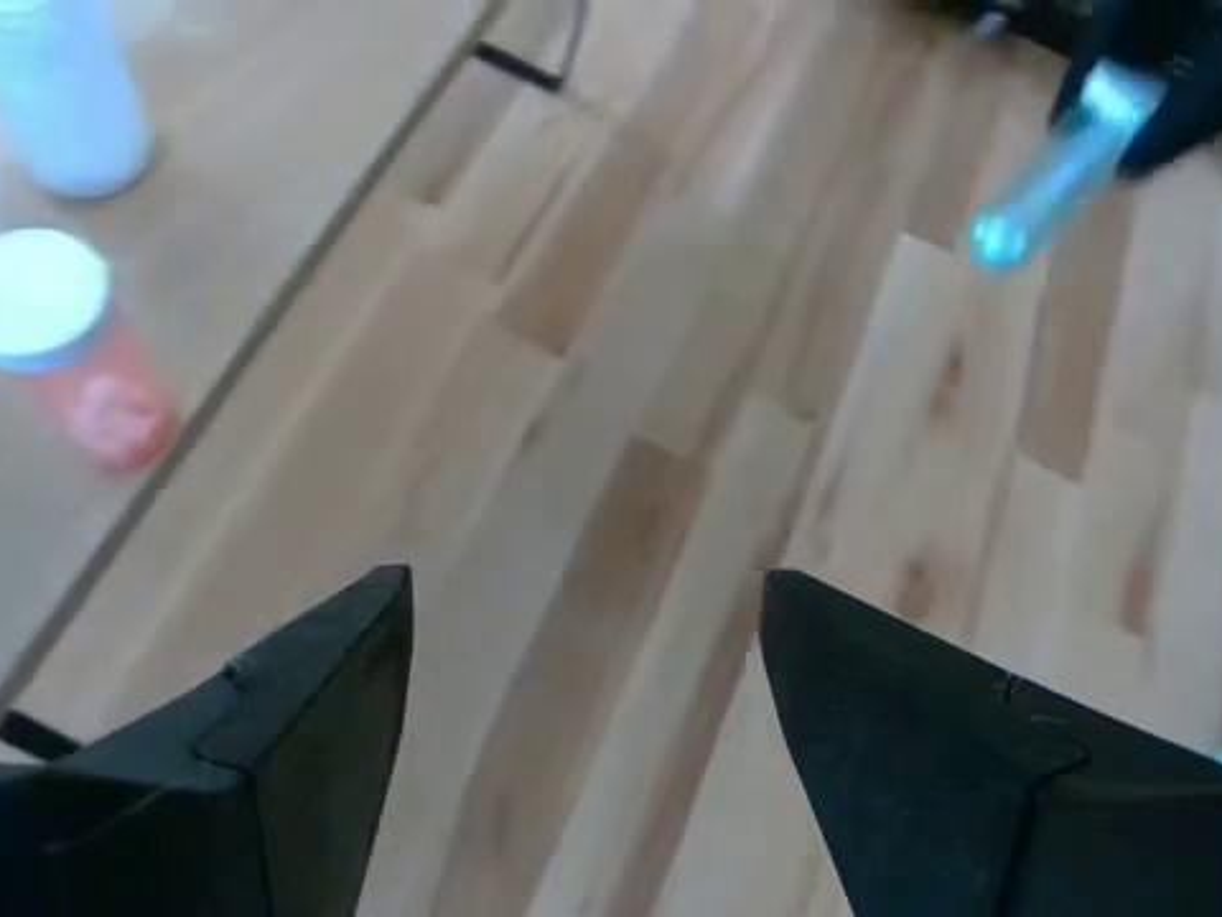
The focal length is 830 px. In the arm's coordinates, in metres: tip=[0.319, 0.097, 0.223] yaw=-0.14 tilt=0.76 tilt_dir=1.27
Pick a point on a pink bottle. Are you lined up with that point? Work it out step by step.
Pink bottle: pixel (31, 317)
Spot straight below the gripper: (465, 746)
Offset right in the picture: about -0.095 m
Offset up in the picture: about 0.055 m
Picture right, in the arm's axes = (cos(yaw), sin(yaw)) = (cos(-0.14), sin(-0.14)) = (0.990, -0.140)
Picture up, in the arm's axes = (-sin(yaw), cos(yaw)) = (0.140, 0.990)
Move = offset right * picture right + offset up * picture up = -0.095 * (0.990, -0.140) + 0.055 * (0.140, 0.990) = (-0.086, 0.068) m
New position = tip + move = (0.319, 0.097) + (-0.086, 0.068) = (0.233, 0.165) m
Length of the move = sqrt((-0.086)^2 + 0.068^2) = 0.110 m
Lined up (within 0.02 m)? 0.110 >= 0.02, so no
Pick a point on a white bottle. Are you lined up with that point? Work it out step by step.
White bottle: pixel (39, 42)
Spot straight below the gripper: (465, 746)
Offset right in the picture: about -0.113 m
Offset up in the picture: about 0.131 m
Picture right, in the arm's axes = (cos(yaw), sin(yaw)) = (cos(-0.14), sin(-0.14)) = (0.990, -0.140)
Picture up, in the arm's axes = (-sin(yaw), cos(yaw)) = (0.140, 0.990)
Move = offset right * picture right + offset up * picture up = -0.113 * (0.990, -0.140) + 0.131 * (0.140, 0.990) = (-0.094, 0.146) m
New position = tip + move = (0.319, 0.097) + (-0.094, 0.146) = (0.225, 0.243) m
Length of the move = sqrt((-0.094)^2 + 0.146^2) = 0.174 m
Lined up (within 0.02 m)? 0.174 >= 0.02, so no
